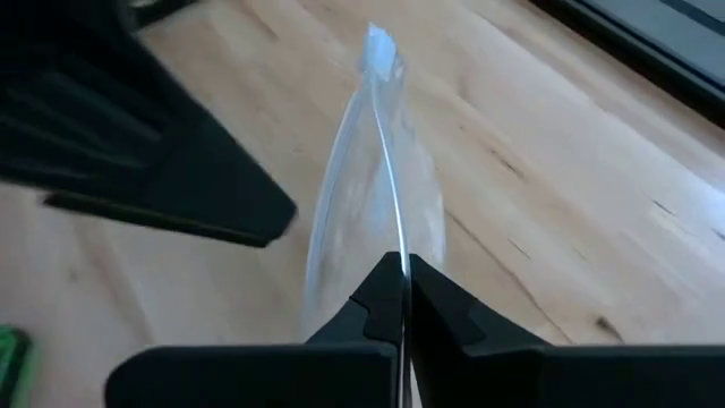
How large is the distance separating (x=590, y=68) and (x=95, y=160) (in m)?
0.387

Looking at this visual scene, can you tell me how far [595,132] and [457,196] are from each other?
135 millimetres

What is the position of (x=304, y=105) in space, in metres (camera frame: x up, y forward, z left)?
(0.090, 0.330, 0.058)

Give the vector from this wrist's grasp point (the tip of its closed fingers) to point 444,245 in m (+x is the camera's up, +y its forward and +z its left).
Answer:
(-0.010, 0.161, -0.045)

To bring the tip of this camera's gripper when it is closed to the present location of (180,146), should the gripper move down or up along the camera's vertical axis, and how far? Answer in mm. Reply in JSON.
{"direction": "up", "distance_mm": 32}

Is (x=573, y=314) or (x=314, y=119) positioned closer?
(x=573, y=314)

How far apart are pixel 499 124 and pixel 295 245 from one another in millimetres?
198

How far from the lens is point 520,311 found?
0.248 m

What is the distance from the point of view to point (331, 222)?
0.279 m

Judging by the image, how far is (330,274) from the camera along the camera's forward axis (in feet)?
0.865

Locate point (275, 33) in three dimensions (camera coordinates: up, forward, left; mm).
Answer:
(176, 373, 95)

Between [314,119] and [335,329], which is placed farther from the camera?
[314,119]

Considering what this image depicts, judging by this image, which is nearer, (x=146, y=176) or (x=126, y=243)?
(x=146, y=176)

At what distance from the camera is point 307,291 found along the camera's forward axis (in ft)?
0.850

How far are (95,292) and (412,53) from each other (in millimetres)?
331

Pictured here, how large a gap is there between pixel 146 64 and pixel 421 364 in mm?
90

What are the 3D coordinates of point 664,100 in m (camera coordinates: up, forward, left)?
(0.092, 0.316, -0.257)

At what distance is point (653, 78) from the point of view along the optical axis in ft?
1.066

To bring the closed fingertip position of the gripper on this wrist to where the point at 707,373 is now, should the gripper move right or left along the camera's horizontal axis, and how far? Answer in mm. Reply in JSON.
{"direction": "right", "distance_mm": 23}

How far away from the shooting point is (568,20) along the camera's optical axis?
35.9cm

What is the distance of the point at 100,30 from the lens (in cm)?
7.7

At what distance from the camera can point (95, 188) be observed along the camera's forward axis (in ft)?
0.245

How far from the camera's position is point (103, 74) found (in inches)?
3.12

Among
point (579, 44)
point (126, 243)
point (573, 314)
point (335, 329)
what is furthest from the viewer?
point (579, 44)

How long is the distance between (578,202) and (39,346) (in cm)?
40.1

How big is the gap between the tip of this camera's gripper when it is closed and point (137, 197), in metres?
0.071

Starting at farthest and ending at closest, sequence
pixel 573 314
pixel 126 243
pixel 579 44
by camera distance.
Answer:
pixel 579 44, pixel 126 243, pixel 573 314
